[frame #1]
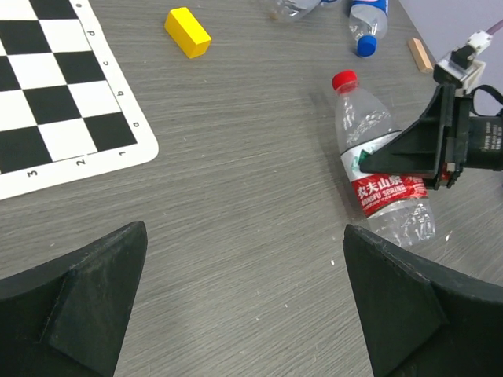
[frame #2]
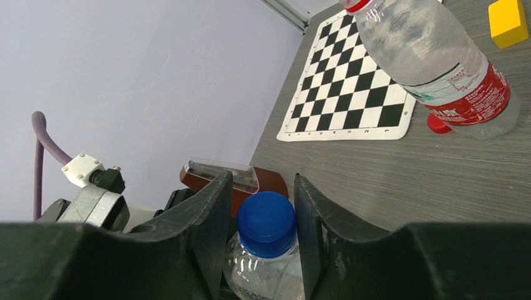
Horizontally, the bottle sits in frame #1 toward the right.
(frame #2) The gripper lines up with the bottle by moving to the right.
